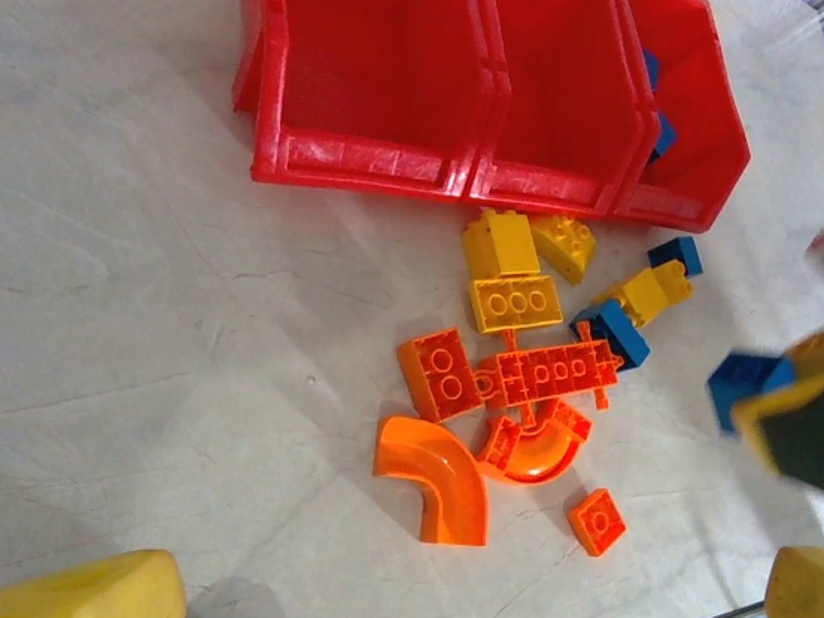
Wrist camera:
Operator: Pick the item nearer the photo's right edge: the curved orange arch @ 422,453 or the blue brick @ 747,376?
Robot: the blue brick
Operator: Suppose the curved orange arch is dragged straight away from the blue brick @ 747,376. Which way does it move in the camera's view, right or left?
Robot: left
